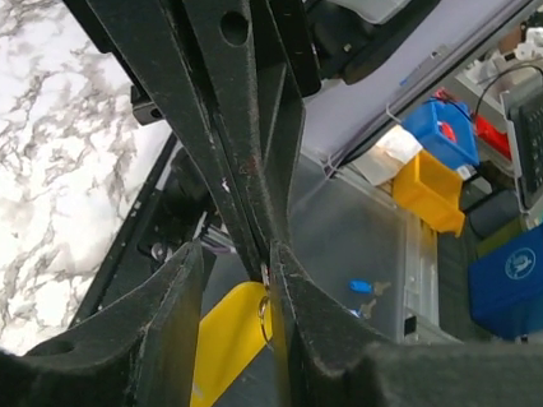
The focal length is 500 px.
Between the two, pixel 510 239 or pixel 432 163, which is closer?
pixel 432 163

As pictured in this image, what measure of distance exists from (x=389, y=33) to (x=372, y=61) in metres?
0.036

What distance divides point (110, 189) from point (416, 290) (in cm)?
61.0

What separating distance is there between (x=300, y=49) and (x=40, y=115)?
62.2 cm

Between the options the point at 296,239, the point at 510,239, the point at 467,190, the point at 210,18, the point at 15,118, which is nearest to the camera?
the point at 210,18

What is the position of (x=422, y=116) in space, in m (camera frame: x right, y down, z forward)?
(0.345, -0.199, 1.148)

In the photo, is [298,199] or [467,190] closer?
[298,199]

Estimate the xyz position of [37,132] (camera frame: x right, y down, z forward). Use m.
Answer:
(-0.328, -0.100, 0.686)

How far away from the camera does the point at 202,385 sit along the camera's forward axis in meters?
0.152

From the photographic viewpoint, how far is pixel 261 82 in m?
0.181

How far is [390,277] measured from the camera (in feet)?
3.145

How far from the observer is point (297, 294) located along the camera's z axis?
10.3 cm

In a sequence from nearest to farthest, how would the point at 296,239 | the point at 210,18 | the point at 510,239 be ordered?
the point at 210,18 < the point at 296,239 < the point at 510,239

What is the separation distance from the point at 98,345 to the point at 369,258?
903 mm

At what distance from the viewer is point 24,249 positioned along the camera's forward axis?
1.971ft

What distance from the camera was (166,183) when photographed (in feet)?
2.517

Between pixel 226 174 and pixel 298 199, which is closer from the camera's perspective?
pixel 226 174

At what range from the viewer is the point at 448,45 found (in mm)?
801

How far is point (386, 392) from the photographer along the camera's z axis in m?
0.033

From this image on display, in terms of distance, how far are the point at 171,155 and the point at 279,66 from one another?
2.106ft

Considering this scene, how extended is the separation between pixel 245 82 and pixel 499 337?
8.792 ft

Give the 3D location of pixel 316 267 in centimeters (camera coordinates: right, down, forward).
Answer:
(7.7, 10.9, 86.3)

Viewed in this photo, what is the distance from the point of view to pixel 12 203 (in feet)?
2.027
